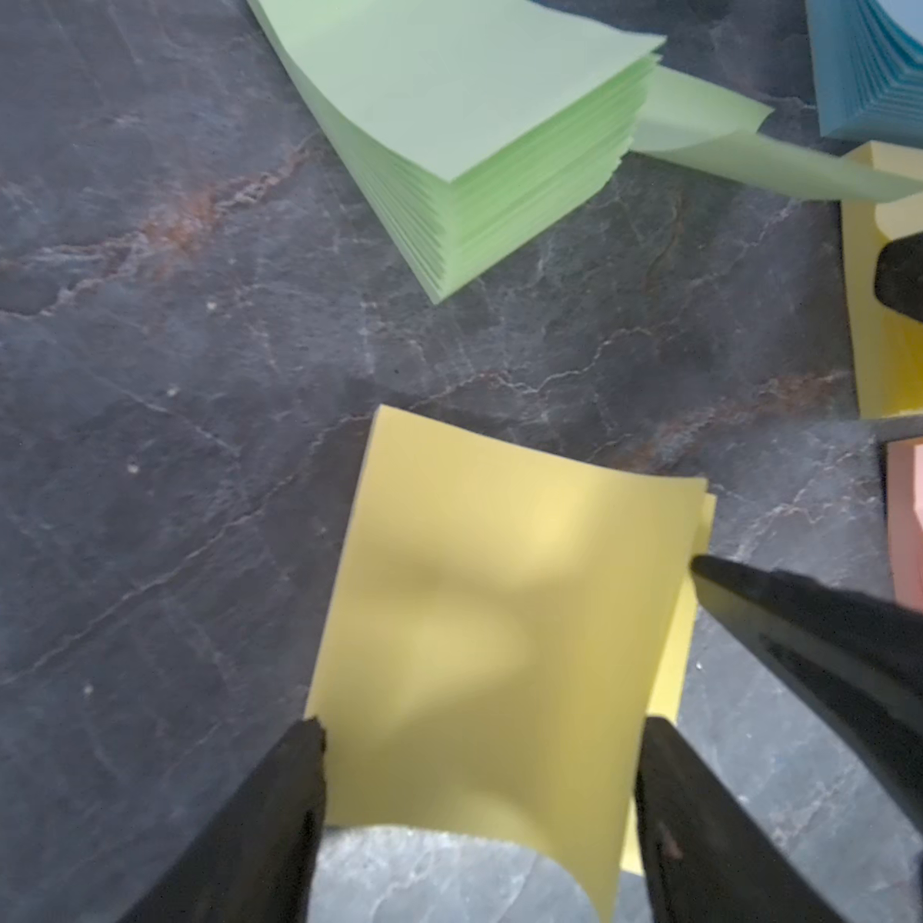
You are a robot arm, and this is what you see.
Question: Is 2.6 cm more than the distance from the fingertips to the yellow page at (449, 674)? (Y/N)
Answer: Y

